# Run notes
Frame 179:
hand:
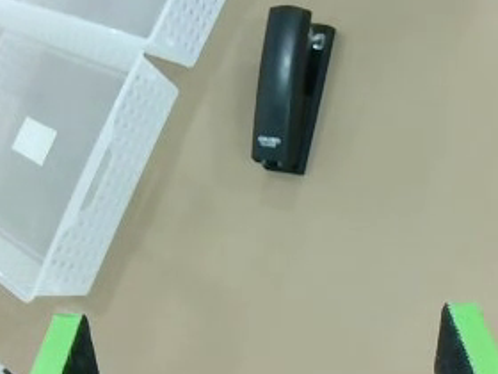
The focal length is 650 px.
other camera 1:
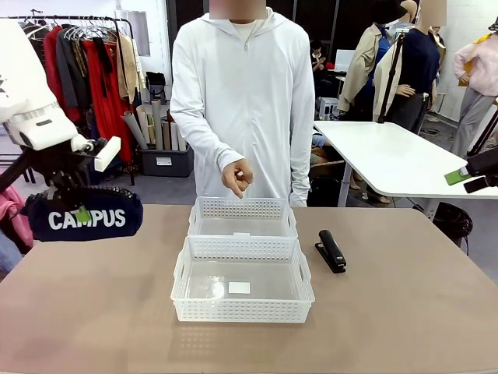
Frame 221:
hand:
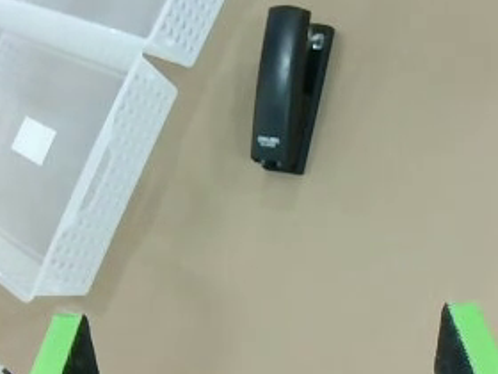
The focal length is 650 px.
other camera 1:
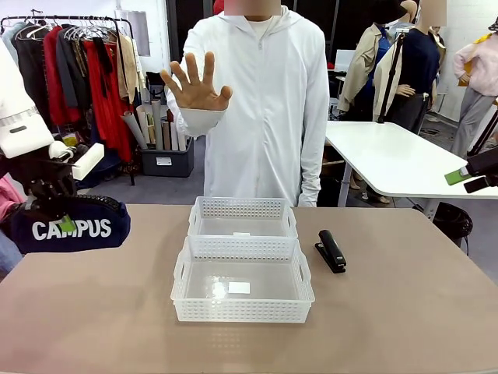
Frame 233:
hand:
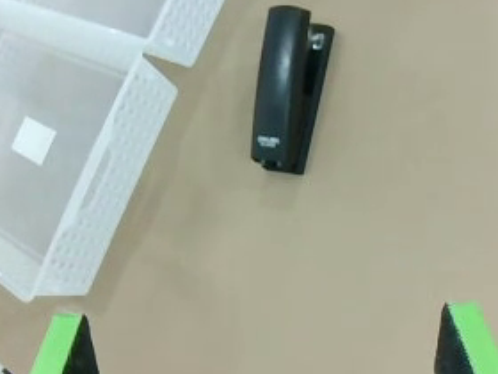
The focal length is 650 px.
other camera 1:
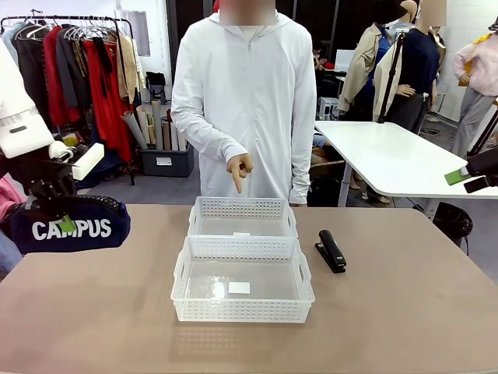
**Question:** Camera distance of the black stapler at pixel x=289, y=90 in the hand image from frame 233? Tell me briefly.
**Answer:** Looks like 0.447 meters.

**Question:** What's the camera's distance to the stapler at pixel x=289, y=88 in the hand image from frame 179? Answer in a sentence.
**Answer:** The stapler at pixel x=289, y=88 in the hand image from frame 179 sits about 0.447 meters away.

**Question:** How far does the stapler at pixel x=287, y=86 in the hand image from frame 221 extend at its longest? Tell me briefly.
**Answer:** Best guess, 0.114 meters.

